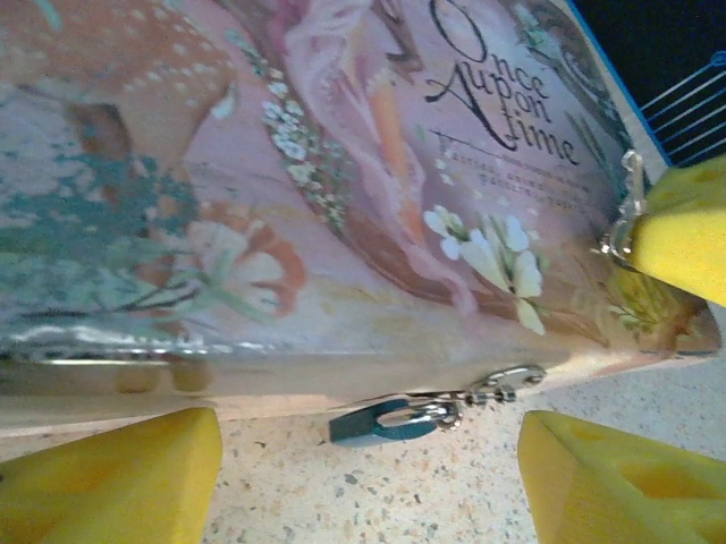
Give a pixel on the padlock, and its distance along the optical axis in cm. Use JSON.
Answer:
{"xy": [380, 422], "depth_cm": 11.4}

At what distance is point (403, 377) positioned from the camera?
85 mm

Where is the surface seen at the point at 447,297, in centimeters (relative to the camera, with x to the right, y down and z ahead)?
(1.6, 0.5, 8.4)

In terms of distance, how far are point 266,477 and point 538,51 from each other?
18.4cm

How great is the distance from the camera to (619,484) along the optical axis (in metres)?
0.062

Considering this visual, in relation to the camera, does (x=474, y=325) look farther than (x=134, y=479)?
Yes

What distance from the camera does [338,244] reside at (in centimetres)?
7.4

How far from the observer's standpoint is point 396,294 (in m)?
0.077

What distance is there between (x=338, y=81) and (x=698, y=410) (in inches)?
14.42

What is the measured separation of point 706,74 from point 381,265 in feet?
2.261

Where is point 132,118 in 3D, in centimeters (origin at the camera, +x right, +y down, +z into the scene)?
(-3.3, -2.2, 6.2)

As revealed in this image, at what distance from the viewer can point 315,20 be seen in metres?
0.095

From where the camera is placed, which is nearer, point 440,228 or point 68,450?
point 68,450

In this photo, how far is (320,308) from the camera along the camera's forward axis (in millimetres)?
67

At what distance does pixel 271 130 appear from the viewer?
0.076m

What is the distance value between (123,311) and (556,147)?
0.460 feet

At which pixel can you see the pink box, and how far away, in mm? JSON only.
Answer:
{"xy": [340, 170], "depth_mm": 81}

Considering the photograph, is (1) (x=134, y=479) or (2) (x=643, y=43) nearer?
(1) (x=134, y=479)

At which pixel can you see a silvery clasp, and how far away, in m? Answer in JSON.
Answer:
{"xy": [511, 377], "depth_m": 0.098}

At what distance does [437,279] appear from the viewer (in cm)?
8.5
